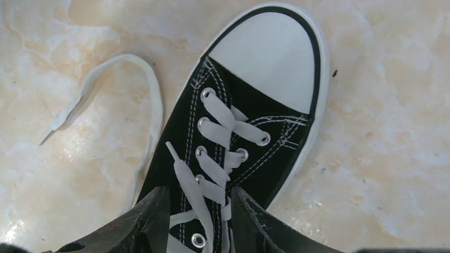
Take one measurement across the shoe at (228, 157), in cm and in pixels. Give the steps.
Actual size: about 8.5 cm
Endpoints: (166, 124), (285, 187)
Size in the image = sqrt((285 - 166)^2 + (187 - 124)^2) = 135 px
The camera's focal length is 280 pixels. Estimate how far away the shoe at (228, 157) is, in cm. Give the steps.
Depth = focal length * actual size / size in the image = 280 * 8.5 / 135 = 17.6 cm
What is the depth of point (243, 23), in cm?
16.2
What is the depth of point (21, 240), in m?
0.229
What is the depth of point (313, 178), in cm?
19.7
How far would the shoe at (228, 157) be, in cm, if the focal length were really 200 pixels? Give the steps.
Depth = focal length * actual size / size in the image = 200 * 8.5 / 135 = 12.6 cm
